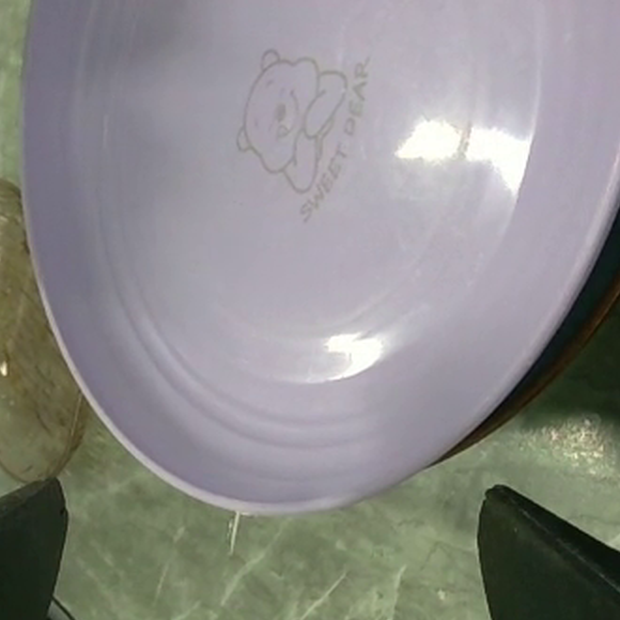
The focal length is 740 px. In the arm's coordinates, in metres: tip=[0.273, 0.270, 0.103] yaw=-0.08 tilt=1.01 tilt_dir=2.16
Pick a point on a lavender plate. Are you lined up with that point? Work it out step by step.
Lavender plate: pixel (322, 188)
Going straight down, the gripper lands at: (350, 478)
Gap right in the image: about -0.028 m
Gap up in the image: about 0.069 m
Image right, in the arm's axes = (cos(yaw), sin(yaw)) = (cos(-0.08), sin(-0.08)) = (0.997, -0.080)
Image up, in the arm's axes = (-sin(yaw), cos(yaw)) = (0.080, 0.997)
Move = gap right * image right + gap up * image up = -0.028 * (0.997, -0.080) + 0.069 * (0.080, 0.997) = (-0.022, 0.071) m
Goal = tip + move = (0.273, 0.270) + (-0.022, 0.071) = (0.251, 0.341) m
Distance to move = sqrt((-0.022)^2 + 0.071^2) = 0.074 m
Lined up (within 0.02 m)? 0.074 >= 0.02, so no
